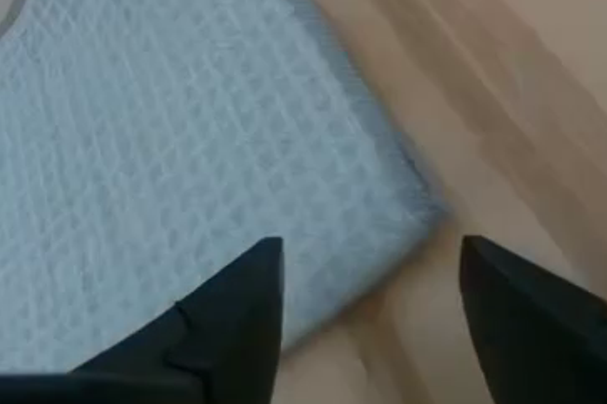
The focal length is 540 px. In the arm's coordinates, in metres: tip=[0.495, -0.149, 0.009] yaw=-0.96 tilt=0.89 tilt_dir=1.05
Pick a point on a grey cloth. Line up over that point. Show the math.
Grey cloth: pixel (159, 131)
Spot straight below the gripper: (400, 279)
Offset right in the image: about -0.077 m
Offset up in the image: about 0.056 m
Image right, in the arm's axes = (cos(yaw), sin(yaw)) = (cos(-0.96), sin(-0.96)) = (0.574, -0.819)
Image up, in the arm's axes = (-sin(yaw), cos(yaw)) = (0.819, 0.574)
Move = offset right * image right + offset up * image up = -0.077 * (0.574, -0.819) + 0.056 * (0.819, 0.574) = (0.002, 0.095) m
Goal = tip + move = (0.495, -0.149) + (0.002, 0.095) = (0.497, -0.054) m
Distance to move = sqrt(0.002^2 + 0.095^2) = 0.095 m
Already lined up (within 0.02 m)? 0.095 >= 0.02, so no
